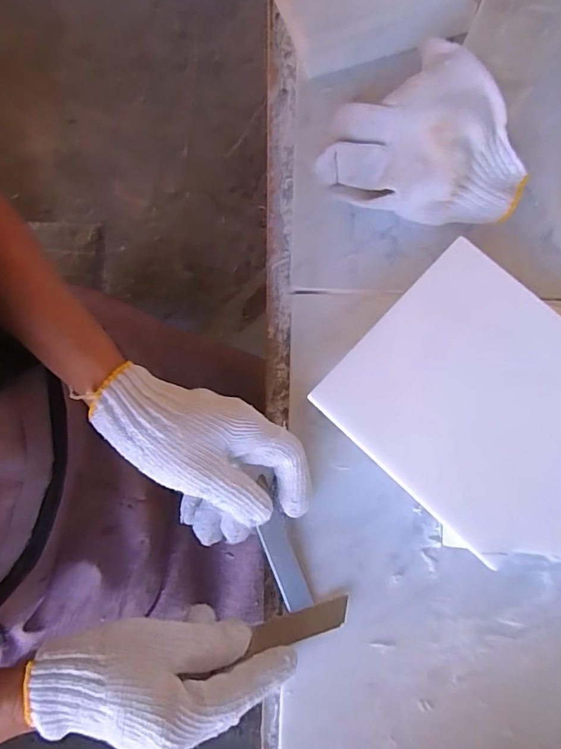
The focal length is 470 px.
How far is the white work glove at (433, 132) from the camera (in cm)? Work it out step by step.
Edges: (315, 170), (526, 170)
True size ≈ 15.7 cm
Size in the image = 526 - 315 = 211 px
Depth = focal length * true size / size in the image = 470 * 15.7 / 211 = 35.0 cm
